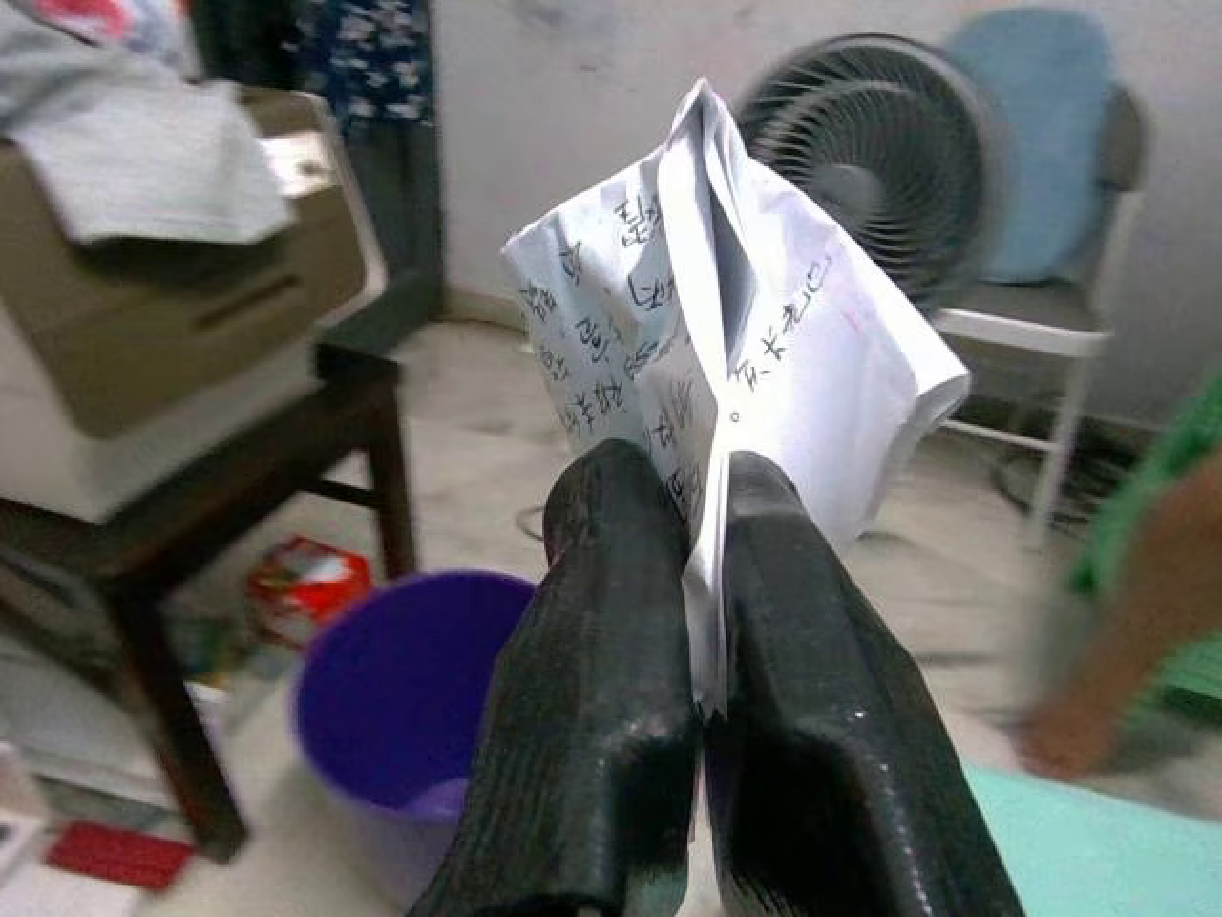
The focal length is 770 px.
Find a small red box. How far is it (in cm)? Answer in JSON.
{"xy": [308, 581], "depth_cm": 101.5}
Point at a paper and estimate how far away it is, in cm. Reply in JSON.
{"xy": [711, 319], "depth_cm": 8.4}
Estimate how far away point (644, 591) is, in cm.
6.3
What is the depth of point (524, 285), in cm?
11.1
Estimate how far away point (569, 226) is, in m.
0.10
